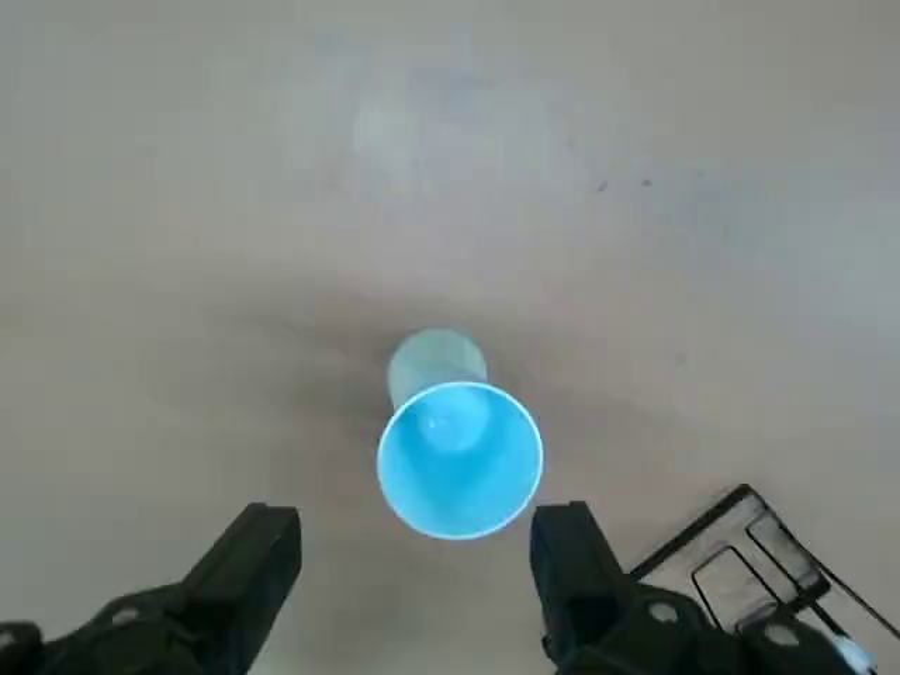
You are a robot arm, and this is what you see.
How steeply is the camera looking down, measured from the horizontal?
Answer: ~77 degrees.
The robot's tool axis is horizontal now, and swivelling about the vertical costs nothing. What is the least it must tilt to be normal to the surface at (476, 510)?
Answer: ~2 degrees.
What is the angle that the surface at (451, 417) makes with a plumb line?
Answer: ~64 degrees.
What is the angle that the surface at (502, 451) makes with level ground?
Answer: ~85 degrees.
